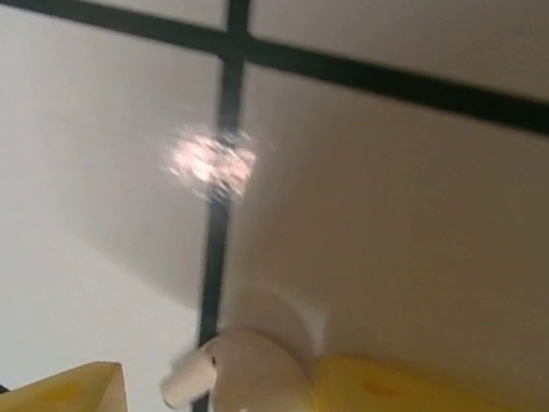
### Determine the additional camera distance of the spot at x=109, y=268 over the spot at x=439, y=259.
0.029 m

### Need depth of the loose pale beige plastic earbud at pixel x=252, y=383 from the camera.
0.096 m

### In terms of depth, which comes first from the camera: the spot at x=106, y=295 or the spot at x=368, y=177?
The spot at x=368, y=177

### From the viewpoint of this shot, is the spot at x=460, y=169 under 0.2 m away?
Yes

